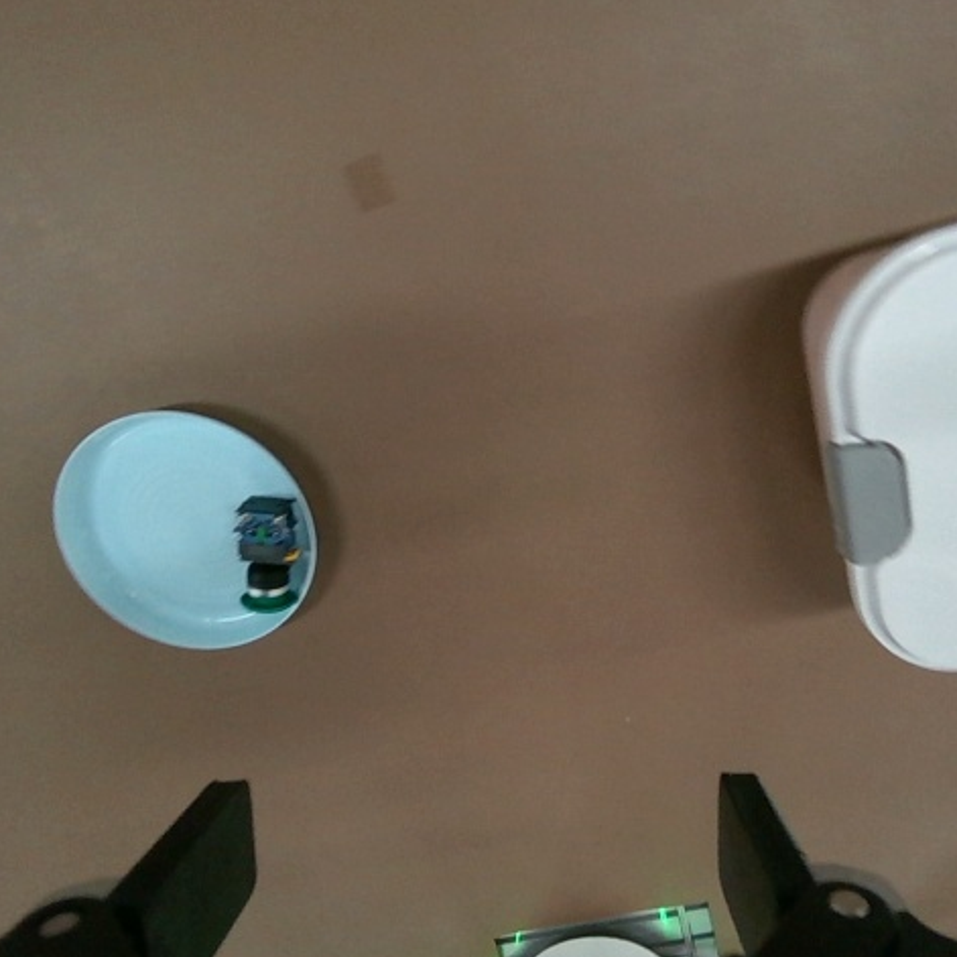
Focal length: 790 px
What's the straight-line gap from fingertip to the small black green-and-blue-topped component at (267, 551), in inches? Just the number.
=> 17
